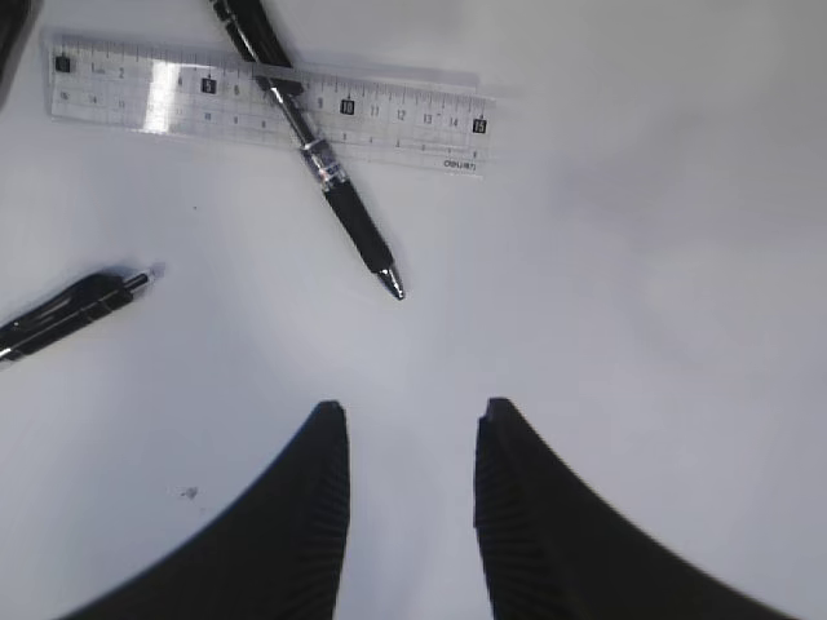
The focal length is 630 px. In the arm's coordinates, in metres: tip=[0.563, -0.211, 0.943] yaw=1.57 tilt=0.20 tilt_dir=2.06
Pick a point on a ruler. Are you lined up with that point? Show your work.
Ruler: at (136, 87)
Going straight down, the gripper lands at: (340, 231)
Gap right in the image ≈ -0.071 m
Gap up in the image ≈ 0.055 m
Image right, in the arm's axes = (cos(yaw), sin(yaw)) = (cos(1.57), sin(1.57)) = (0.001, 1.000)
Image up, in the arm's axes = (-sin(yaw), cos(yaw)) = (-1.000, 0.001)
Move = gap right · image right + gap up · image up = -0.071 · (0.001, 1.000) + 0.055 · (-1.000, 0.001) = (-0.055, -0.071) m
New position = tip + move = (0.563, -0.211) + (-0.055, -0.071) = (0.508, -0.282) m
Distance to move = √((-0.055)² + (-0.071)²) = 0.090 m
Lined up (within 0.02 m)? 0.090 ≥ 0.02, so no
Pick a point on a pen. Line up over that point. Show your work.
Pen: at (93, 297)
Going straight down, the gripper lands at: (340, 231)
Gap right in the image ≈ -0.093 m
Gap up in the image ≈ -0.019 m
Image right, in the arm's axes = (cos(yaw), sin(yaw)) = (cos(1.57), sin(1.57)) = (0.001, 1.000)
Image up, in the arm's axes = (-sin(yaw), cos(yaw)) = (-1.000, 0.001)
Move = gap right · image right + gap up · image up = -0.093 · (0.001, 1.000) + (-0.019) · (-1.000, 0.001) = (0.019, -0.093) m
New position = tip + move = (0.563, -0.211) + (0.019, -0.093) = (0.582, -0.304) m
Distance to move = √(0.019² + (-0.093)²) = 0.095 m
Lined up already (within 0.02 m)? 0.095 ≥ 0.02, so no
